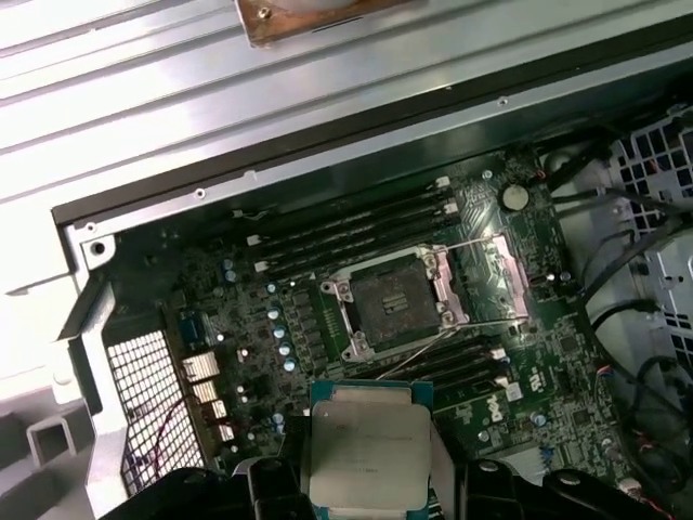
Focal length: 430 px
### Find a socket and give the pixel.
<392, 299>

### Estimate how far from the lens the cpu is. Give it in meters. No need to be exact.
0.15

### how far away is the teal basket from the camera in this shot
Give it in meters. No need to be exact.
Not in the image

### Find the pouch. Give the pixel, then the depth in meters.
Not in the image

